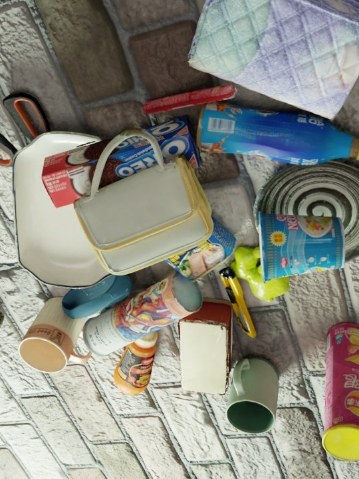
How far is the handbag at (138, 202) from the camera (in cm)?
78.8
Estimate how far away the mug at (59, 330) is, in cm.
104.1
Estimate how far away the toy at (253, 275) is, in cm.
93.0
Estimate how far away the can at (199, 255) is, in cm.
90.5
